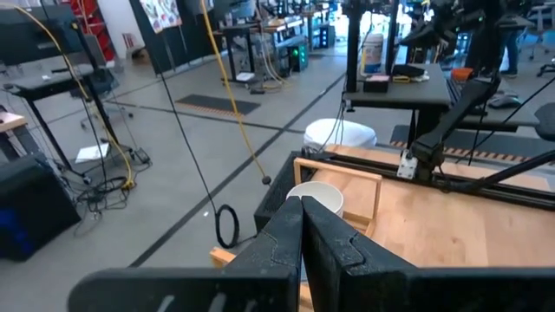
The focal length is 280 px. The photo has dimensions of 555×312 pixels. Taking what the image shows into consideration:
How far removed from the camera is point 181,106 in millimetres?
4149

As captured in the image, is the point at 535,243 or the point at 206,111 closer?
the point at 535,243

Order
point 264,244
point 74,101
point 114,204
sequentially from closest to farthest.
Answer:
point 264,244 < point 114,204 < point 74,101

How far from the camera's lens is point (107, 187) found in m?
2.513

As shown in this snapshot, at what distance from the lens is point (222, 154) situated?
9.486 ft

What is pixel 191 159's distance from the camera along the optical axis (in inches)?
112.70

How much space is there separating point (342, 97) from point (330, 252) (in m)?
1.366

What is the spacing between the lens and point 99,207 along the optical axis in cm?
231.8

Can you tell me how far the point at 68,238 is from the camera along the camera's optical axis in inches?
80.34

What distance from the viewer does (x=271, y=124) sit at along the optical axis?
3409 mm

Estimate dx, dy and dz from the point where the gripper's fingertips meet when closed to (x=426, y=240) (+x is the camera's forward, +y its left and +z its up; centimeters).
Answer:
(64.6, -38.6, -20.3)

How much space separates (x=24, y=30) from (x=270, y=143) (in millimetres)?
2224

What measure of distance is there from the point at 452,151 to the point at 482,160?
0.302m

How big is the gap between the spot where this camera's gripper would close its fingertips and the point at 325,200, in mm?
689

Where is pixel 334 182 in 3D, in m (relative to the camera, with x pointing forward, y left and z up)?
(1.006, -0.195, -0.085)

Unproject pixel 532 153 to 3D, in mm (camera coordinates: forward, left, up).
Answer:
(2489, -2262, 43)

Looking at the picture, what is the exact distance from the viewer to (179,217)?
2154 mm

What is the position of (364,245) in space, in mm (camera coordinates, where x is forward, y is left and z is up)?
(65, -20, -20)

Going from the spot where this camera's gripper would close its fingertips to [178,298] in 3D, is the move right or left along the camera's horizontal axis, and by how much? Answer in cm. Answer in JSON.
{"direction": "left", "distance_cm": 2.3}

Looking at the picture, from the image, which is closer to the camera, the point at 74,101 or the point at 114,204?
the point at 114,204

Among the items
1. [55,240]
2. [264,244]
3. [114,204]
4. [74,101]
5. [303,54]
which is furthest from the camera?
[303,54]

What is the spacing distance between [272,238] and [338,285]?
0.018m

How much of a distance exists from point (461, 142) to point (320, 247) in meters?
3.011

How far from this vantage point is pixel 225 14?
172.60 inches

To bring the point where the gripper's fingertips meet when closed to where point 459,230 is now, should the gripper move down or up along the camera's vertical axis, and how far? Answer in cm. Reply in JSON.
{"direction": "down", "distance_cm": 18.2}

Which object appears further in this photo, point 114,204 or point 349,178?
point 114,204

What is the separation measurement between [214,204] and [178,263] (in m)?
0.575
